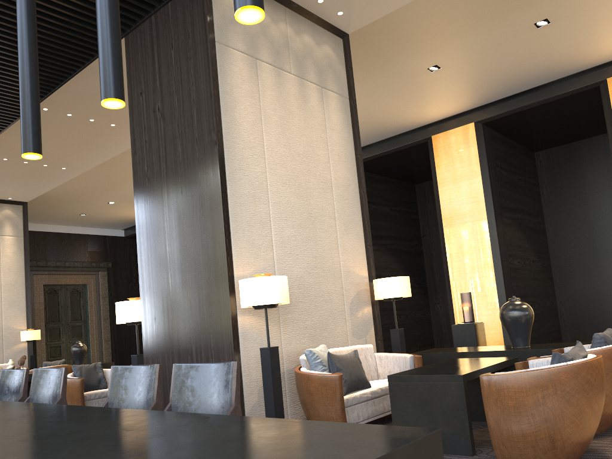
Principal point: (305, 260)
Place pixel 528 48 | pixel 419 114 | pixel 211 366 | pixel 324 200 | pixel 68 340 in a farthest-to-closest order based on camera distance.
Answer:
pixel 68 340 → pixel 419 114 → pixel 528 48 → pixel 324 200 → pixel 211 366

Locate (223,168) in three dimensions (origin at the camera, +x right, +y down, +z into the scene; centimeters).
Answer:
(-67, -76, 434)

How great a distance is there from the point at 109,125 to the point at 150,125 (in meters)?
3.55

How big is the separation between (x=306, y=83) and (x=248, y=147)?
122cm

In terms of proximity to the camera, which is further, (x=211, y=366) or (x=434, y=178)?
(x=434, y=178)

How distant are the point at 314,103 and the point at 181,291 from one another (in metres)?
2.38

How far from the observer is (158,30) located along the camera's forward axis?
4876 millimetres

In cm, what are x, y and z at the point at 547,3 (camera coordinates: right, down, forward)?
(285, -303, 624)

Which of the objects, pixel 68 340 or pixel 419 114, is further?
pixel 68 340

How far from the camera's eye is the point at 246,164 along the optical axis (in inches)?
179

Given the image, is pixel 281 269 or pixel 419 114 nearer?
pixel 281 269

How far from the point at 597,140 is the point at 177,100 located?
369 inches

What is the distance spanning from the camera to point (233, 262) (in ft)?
14.0

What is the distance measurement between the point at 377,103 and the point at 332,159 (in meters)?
3.65

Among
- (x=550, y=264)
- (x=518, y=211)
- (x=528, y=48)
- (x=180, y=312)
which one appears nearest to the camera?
(x=180, y=312)

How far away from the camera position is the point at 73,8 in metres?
4.73

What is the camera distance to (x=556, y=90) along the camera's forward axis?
335 inches

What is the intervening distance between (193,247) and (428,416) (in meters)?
2.30

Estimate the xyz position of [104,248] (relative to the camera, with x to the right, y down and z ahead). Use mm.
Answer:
(-6222, -386, 16319)

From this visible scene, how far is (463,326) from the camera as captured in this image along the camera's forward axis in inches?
347

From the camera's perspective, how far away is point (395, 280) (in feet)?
17.4

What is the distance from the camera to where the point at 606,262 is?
10.6 m

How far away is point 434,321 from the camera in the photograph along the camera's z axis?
13.0 meters
